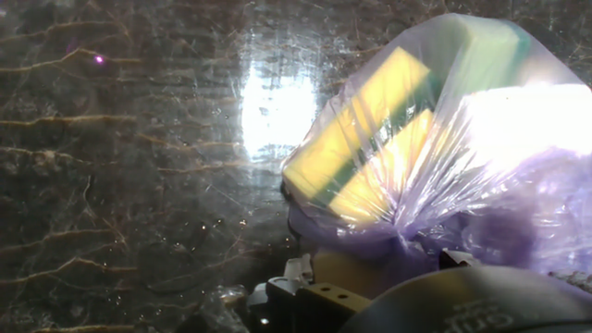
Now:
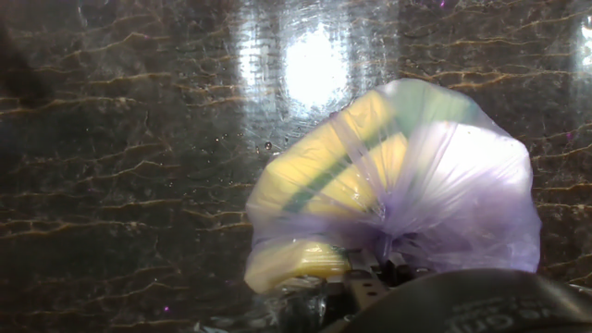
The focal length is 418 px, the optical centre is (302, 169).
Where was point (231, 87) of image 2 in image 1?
[235, 145]
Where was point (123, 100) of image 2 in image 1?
[51, 155]
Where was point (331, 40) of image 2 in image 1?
hidden
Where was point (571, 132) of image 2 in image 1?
out of view
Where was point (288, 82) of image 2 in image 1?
hidden
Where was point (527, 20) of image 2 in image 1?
out of view
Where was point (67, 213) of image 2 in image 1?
out of view
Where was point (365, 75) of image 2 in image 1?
hidden
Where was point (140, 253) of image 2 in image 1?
out of view
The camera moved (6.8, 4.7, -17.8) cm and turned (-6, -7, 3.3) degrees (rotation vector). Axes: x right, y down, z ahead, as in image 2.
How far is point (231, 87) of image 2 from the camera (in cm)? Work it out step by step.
In image 1: (235, 145)
Lens distortion: small
Corrected for the turn = (235, 145) rotated by (6, 7, -3.3) degrees = (284, 104)
Disparity in x = 284 − 231 = 53 px
Pixels from centre = 284 − 302 = -18 px
Depth = (focal length × move right − pixels from centre × move ahead) ÷ disparity = (418 × 6.8 − (-18) × (-17.8)) ÷ 53 = (2842.4 − 320.4) ÷ 53 = 2522 ÷ 53 = 47.6 cm
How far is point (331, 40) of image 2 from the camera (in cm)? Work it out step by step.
In image 1: hidden, so can't triangulate
Depth ≈ 47.2 cm
